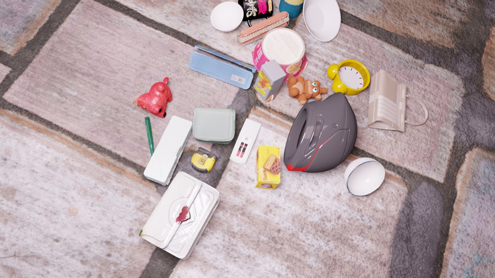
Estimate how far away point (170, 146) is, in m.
0.970
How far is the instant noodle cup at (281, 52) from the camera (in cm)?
113.6
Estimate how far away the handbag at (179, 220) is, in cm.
93.2
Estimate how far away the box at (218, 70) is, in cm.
112.5
